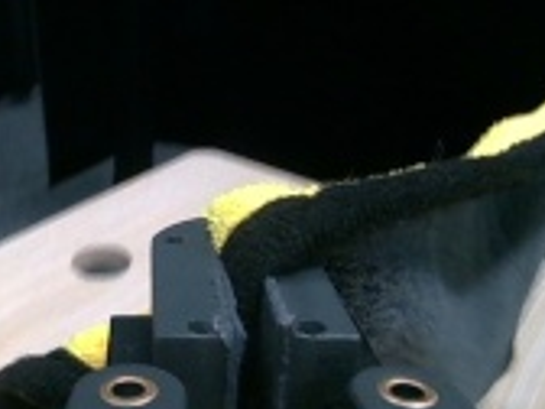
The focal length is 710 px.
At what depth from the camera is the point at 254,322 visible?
0.307 ft

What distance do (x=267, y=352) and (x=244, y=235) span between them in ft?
0.060

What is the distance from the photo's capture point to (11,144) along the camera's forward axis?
2.560 metres

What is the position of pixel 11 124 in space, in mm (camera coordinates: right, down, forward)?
(-1047, -320, 2713)

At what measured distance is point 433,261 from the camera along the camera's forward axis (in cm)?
13.8

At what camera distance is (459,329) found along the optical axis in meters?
0.155

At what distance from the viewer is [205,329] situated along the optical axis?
3.12 inches

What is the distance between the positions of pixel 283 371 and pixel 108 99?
173.2 cm

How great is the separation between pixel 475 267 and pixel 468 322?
0.013 metres

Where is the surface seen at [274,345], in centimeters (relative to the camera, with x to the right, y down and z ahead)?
(0.0, 1.6, 8.2)

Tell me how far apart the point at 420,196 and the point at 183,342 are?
5.6 centimetres

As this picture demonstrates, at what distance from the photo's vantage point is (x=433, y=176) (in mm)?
119

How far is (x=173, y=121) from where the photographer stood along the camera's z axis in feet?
5.308

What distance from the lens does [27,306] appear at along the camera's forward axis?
1.666 feet

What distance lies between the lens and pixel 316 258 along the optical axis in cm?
10.4

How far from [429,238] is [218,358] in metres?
0.067

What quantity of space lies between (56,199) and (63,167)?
17.71 inches

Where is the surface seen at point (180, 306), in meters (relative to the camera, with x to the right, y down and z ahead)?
(-0.011, 0.012, 0.083)
